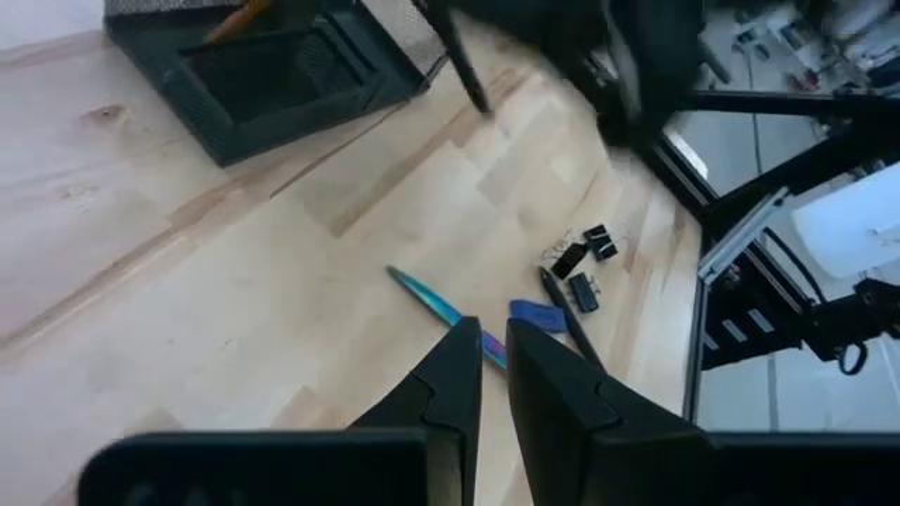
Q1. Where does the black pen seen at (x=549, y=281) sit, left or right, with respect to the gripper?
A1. Should be right.

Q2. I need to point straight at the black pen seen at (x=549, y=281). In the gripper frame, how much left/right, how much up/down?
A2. It's 6.7 cm to the right and 9.1 cm down in the gripper's frame.

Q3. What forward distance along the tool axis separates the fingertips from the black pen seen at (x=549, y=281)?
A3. Looks like 24.9 cm.

